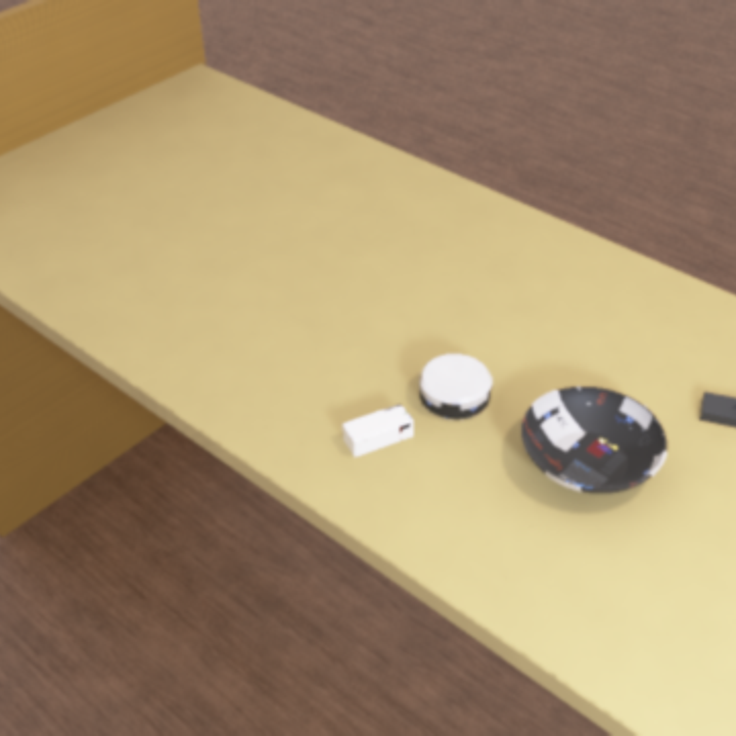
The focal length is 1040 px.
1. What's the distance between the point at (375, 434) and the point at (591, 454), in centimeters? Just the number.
24
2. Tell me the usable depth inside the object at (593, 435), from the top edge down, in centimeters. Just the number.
4
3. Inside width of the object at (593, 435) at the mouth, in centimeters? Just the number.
15
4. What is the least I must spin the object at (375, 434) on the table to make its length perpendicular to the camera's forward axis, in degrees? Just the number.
26
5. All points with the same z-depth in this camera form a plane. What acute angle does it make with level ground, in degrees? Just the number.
48
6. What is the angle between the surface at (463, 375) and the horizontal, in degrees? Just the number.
0
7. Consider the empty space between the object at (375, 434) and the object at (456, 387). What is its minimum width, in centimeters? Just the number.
3
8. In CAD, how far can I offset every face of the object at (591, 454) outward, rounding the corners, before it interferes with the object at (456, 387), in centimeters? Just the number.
6
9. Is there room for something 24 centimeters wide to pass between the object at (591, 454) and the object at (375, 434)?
no
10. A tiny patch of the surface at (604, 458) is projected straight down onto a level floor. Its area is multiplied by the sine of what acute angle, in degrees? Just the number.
90
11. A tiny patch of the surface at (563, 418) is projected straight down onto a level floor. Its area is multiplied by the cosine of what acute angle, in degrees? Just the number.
42
